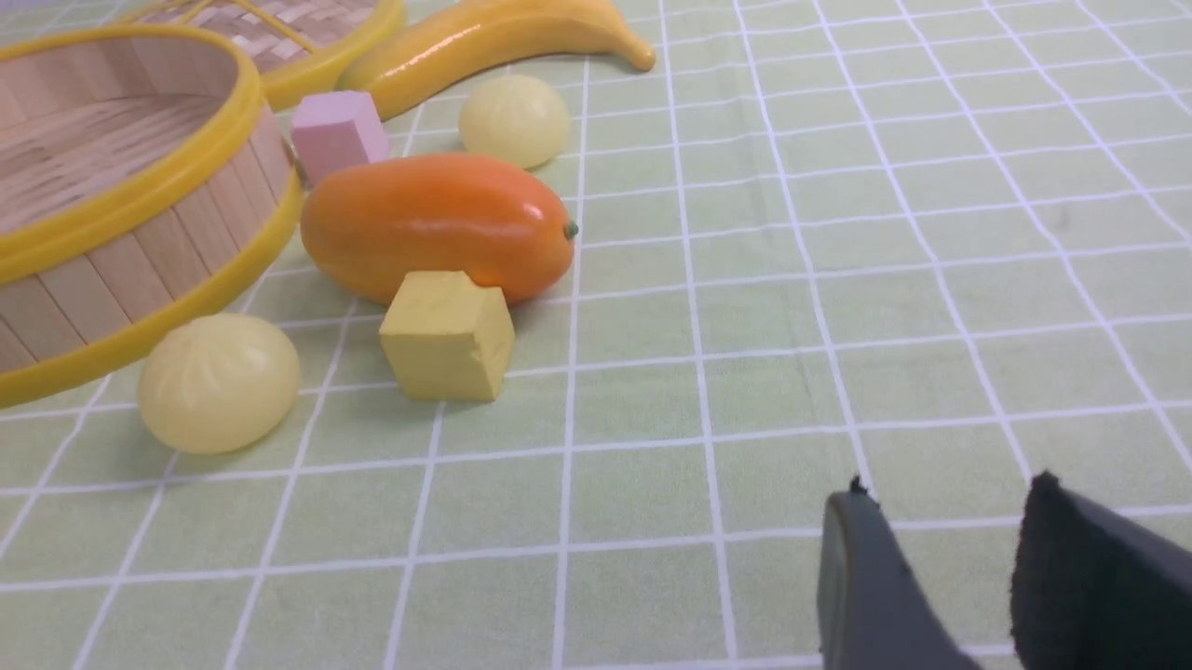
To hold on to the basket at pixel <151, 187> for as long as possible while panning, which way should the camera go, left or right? left
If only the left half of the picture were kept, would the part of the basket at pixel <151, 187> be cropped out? no
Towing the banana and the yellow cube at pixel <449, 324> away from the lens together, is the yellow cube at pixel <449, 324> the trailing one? yes
